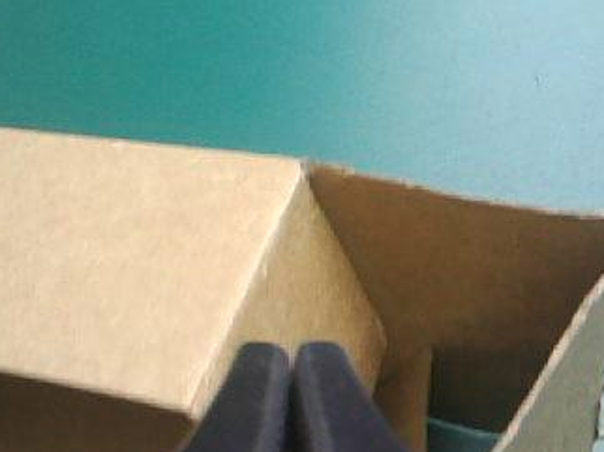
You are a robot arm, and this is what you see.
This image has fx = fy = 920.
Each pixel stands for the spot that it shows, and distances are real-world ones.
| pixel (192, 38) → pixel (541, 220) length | 14 in. |
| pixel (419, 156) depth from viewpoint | 20 in. |
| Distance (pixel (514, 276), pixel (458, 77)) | 9 in. |
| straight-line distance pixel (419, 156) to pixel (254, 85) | 5 in. |
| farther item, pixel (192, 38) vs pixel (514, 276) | Pixel (192, 38). |
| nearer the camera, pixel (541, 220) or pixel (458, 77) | Pixel (541, 220). |
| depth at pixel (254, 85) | 22 in. |
